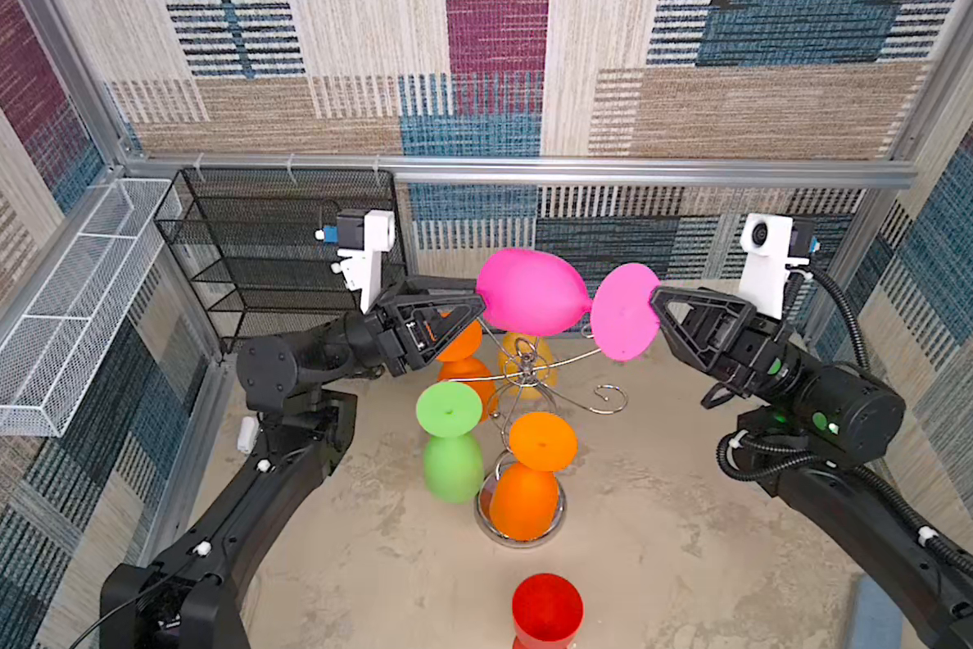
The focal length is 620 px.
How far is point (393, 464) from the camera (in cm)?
105.3
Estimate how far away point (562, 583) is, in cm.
74.8
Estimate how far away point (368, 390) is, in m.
1.165
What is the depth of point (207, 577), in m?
0.456
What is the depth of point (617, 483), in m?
1.027
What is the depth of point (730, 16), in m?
0.824
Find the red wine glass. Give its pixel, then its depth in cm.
(548, 610), 80.8 cm
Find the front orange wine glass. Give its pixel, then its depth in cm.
(524, 503), 73.0 cm
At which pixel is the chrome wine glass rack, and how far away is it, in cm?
(523, 542), 96.5 cm
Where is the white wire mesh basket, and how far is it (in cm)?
(39, 376), 72.0 cm
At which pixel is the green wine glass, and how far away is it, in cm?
(453, 469), 77.5 cm
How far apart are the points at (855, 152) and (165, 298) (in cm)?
117.8
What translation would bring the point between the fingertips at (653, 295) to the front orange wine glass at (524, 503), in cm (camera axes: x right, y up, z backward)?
-9.1, -20.7, -23.1
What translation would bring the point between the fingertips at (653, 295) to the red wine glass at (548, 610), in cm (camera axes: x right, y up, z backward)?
-5.6, -35.8, -30.8
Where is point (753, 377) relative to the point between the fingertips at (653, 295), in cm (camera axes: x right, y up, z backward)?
7.8, -6.6, 0.3
